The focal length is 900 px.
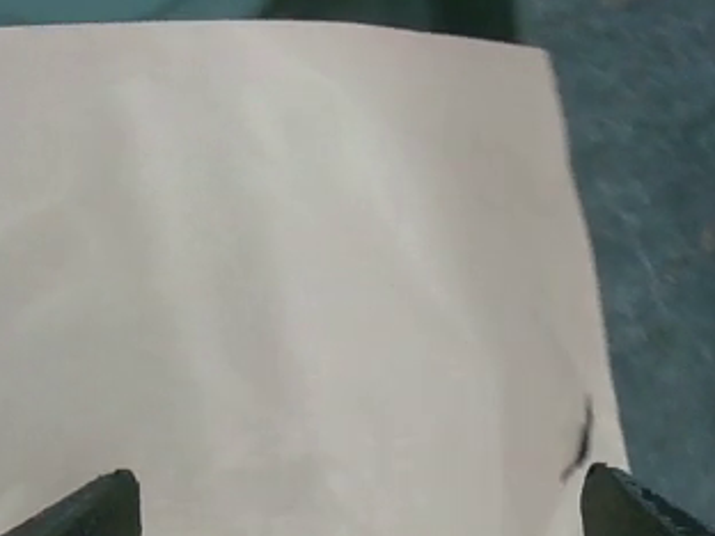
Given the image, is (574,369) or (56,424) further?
(574,369)

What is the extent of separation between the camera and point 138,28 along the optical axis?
0.359 meters

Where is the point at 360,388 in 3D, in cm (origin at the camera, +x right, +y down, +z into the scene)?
(0.2, 5.5, 40.6)

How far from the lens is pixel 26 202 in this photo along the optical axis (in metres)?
0.354

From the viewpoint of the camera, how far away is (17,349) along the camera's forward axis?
0.354m

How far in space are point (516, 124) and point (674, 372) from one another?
0.614 feet

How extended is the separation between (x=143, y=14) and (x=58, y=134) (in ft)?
0.252

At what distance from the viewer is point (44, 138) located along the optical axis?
1.162 feet

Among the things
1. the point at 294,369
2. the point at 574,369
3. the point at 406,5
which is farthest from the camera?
the point at 406,5

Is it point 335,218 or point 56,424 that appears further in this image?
point 335,218

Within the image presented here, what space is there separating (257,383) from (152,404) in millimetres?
47

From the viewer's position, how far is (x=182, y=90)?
1.201 feet

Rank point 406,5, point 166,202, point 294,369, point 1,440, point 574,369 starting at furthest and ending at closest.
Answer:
1. point 406,5
2. point 574,369
3. point 294,369
4. point 166,202
5. point 1,440

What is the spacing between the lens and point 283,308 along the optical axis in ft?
1.300

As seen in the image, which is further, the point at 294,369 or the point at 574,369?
the point at 574,369

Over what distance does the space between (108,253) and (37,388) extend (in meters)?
0.061

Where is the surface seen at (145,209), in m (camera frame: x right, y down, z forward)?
(-0.086, -0.023, 0.370)

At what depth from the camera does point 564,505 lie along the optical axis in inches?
17.39

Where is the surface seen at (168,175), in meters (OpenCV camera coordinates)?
(-0.076, -0.036, 0.369)

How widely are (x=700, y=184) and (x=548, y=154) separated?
182 mm

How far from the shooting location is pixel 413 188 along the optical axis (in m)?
0.408

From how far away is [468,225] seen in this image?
0.424 meters

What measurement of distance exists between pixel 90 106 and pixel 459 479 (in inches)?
9.13
